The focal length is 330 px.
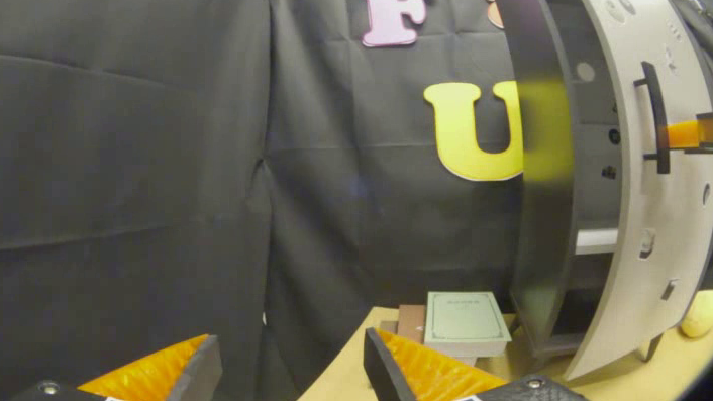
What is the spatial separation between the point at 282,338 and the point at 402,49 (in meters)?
1.27

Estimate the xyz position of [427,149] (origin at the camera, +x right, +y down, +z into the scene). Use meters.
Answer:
(0.218, -0.167, 0.948)

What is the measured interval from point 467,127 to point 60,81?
3.436 ft

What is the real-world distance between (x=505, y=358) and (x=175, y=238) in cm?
89.5

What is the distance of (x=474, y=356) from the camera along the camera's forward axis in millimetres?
589

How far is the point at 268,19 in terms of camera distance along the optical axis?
102.6 centimetres

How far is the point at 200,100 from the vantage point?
0.77 meters

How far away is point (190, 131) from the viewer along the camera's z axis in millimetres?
744

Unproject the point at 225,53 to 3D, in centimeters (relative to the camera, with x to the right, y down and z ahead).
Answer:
(-39.5, -52.7, 85.4)

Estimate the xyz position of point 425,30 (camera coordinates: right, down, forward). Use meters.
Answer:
(0.261, -0.631, 0.934)

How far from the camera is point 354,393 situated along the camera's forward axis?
569 millimetres

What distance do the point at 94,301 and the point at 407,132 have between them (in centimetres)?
97.8

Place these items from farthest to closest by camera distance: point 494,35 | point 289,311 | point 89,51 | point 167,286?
point 289,311, point 494,35, point 167,286, point 89,51

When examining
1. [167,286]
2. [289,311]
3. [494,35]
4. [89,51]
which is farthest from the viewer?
[289,311]

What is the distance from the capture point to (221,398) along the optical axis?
83.0 centimetres

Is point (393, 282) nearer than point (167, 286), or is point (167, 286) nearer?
point (167, 286)

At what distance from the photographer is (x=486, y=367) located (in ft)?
2.06

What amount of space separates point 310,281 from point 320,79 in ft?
2.55

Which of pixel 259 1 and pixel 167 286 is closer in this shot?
pixel 167 286

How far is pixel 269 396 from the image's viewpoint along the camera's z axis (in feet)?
3.48

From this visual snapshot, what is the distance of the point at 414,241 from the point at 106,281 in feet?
2.77

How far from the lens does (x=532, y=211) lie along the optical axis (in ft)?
2.14

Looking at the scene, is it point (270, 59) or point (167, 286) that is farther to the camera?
point (270, 59)
